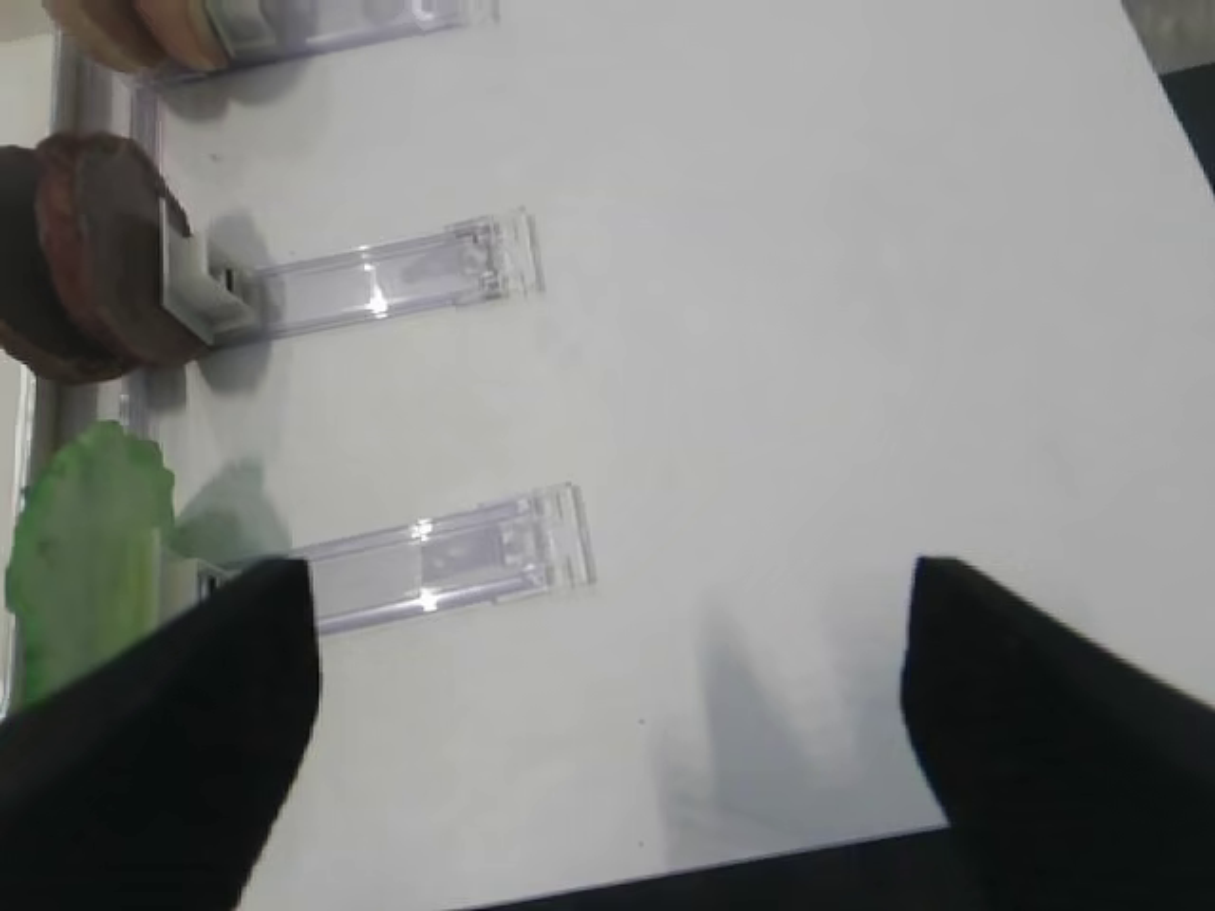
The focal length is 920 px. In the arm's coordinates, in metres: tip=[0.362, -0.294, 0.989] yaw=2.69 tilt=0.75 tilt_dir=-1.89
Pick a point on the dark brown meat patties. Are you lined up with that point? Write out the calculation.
Dark brown meat patties: at (86, 257)
Spot straight below the gripper: (681, 717)
Error right in the picture ≈ -0.187 m
Error up in the picture ≈ 0.140 m
Picture right, in the arm's axes = (cos(yaw), sin(yaw)) = (cos(2.69), sin(2.69)) = (-0.900, 0.436)
Picture up, in the arm's axes = (-sin(yaw), cos(yaw)) = (-0.436, -0.900)
Move = error right * picture right + error up * picture up = -0.187 * (-0.900, 0.436) + 0.140 * (-0.436, -0.900) = (0.107, -0.208) m
New position = tip + move = (0.362, -0.294) + (0.107, -0.208) = (0.469, -0.502) m
Distance to move = sqrt(0.107^2 + (-0.208)^2) = 0.234 m
Lined up (within 0.02 m)? 0.234 >= 0.02, so no
